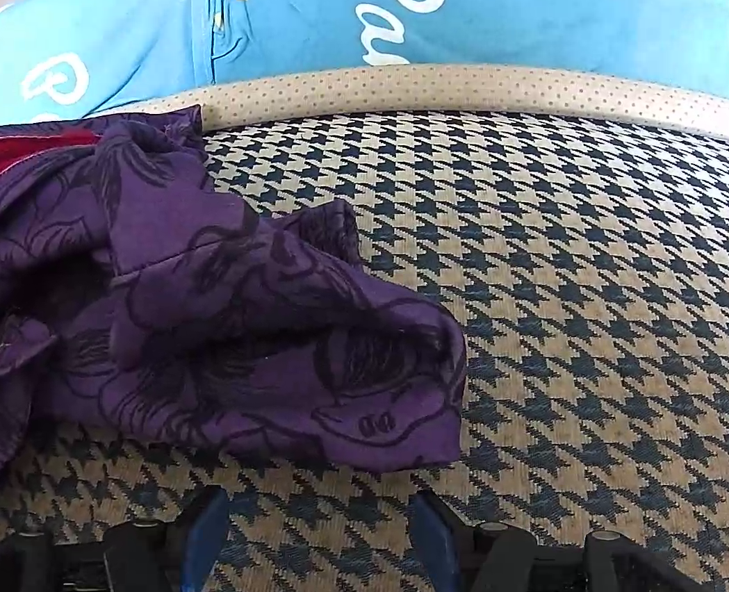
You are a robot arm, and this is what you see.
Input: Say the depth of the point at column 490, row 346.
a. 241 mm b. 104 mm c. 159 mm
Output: a
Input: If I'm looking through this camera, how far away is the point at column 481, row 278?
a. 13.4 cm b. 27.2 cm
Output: b
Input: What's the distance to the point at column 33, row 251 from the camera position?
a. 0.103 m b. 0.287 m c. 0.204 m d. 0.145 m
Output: c
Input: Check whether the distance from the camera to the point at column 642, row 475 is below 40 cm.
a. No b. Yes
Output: b
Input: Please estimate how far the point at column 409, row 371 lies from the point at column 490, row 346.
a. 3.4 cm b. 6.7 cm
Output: b
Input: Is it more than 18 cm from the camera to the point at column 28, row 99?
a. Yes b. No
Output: a
